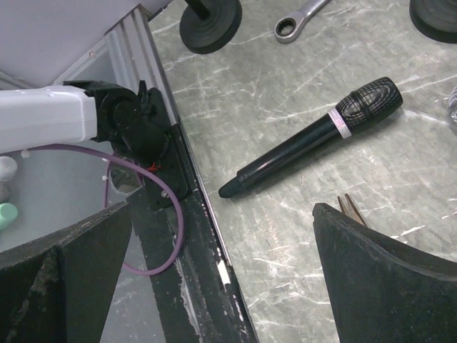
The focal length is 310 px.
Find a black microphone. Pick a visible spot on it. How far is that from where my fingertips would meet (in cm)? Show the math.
Where the fingertips would meet: at (220, 209), depth: about 14.9 cm
Black microphone: at (368, 105), depth: about 32.4 cm
Ahead = object depth - fingertip depth = 32.4 - 14.9 = 17.5 cm
Right of the fingertips: about 14.9 cm
Down from the fingertips: about -8.7 cm
Total distance = sqrt(ahead^2 + right^2 + down^2) = sqrt(17.5^2 + 14.9^2 + (-8.7)^2) = 24.6 cm
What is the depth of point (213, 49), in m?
0.48
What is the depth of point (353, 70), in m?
0.38
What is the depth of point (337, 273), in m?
0.11
